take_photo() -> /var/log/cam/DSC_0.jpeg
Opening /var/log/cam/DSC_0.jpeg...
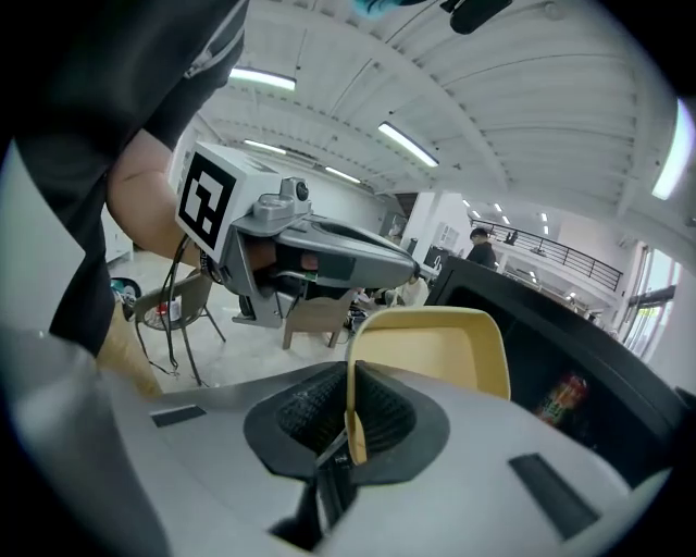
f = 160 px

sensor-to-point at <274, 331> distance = 1.44m.
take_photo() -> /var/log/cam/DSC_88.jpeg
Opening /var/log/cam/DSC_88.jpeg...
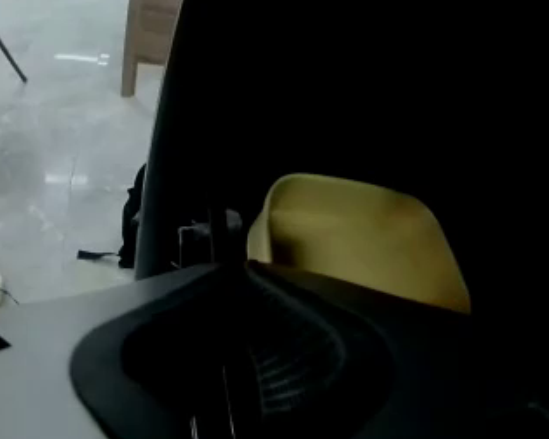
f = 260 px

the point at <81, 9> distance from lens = 1.12m.
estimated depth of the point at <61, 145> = 0.80m.
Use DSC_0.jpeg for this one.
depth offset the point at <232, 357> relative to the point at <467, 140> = -1.13m.
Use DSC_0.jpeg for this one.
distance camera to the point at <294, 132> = 4.12m.
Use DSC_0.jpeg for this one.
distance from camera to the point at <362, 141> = 3.78m.
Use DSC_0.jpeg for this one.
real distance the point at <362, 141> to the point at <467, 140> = 2.74m.
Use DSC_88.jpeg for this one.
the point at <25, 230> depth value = 0.65m.
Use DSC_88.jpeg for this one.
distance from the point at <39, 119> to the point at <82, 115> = 0.19m.
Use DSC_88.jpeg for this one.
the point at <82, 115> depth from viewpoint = 0.89m.
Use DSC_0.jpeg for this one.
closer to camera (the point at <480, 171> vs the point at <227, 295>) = The point at <227, 295>.
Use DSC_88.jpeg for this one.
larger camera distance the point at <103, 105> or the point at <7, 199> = The point at <103, 105>.
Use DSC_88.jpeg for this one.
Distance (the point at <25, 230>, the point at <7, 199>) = 0.14m.
